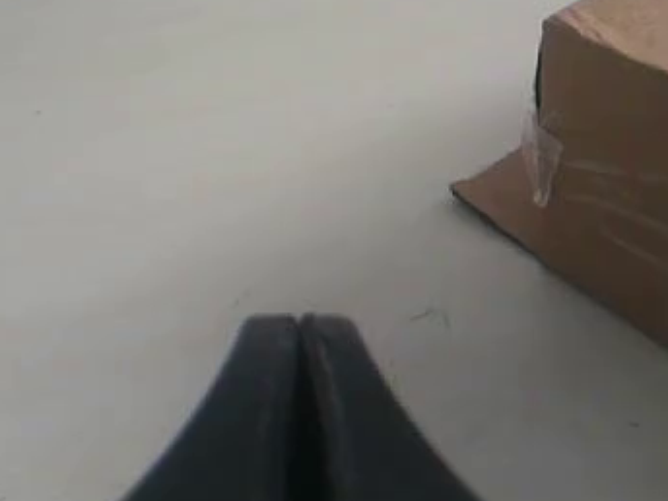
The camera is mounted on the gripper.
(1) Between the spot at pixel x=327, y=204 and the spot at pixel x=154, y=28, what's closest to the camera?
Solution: the spot at pixel x=327, y=204
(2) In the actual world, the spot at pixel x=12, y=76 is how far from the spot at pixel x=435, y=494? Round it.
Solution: approx. 52 centimetres
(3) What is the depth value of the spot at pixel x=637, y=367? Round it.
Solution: approx. 33 centimetres
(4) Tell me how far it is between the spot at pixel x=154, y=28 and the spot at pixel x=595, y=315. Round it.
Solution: approx. 34 centimetres
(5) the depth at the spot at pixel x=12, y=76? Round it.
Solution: approx. 55 centimetres
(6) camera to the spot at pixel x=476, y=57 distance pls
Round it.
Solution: approx. 48 centimetres
